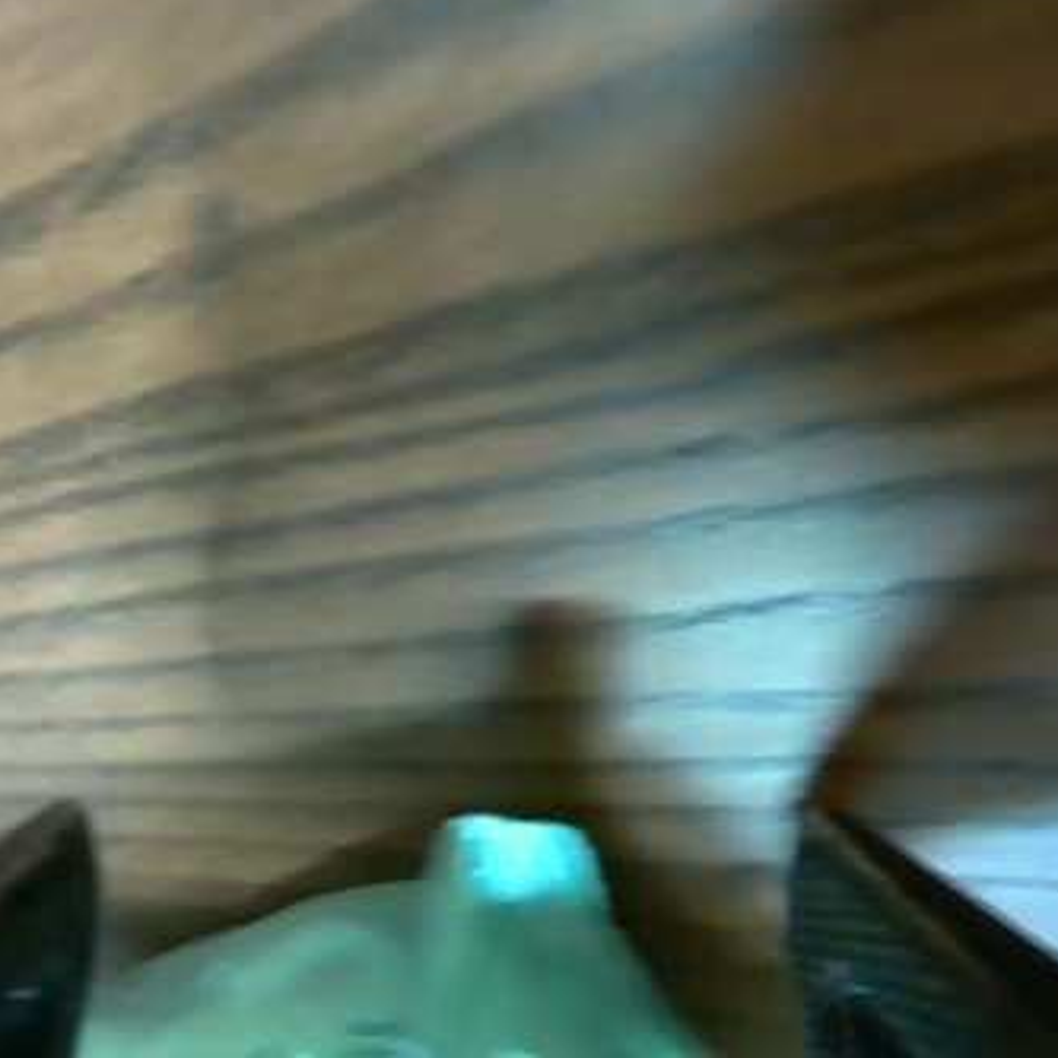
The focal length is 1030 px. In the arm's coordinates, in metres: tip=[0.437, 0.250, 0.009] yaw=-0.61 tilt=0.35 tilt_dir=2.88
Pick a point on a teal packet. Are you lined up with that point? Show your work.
Teal packet: pixel (455, 932)
Where the gripper would land: (485, 745)
Error right in the image ≈ -0.001 m
Error up in the image ≈ -0.020 m
Image right, in the arm's axes = (cos(yaw), sin(yaw)) = (cos(-0.61), sin(-0.61)) = (0.820, -0.573)
Image up, in the arm's axes = (-sin(yaw), cos(yaw)) = (0.573, 0.820)
Move = error right × image right + error up × image up = -0.001 × (0.820, -0.573) + (-0.020) × (0.573, 0.820) = (-0.012, -0.016) m
Target = tip + move = (0.437, 0.250) + (-0.012, -0.016) = (0.425, 0.234) m
Distance to move = √((-0.012)² + (-0.016)²) = 0.02000 m
Lined up (within 0.02 m)? 0.02000 ≥ 0.02, so no
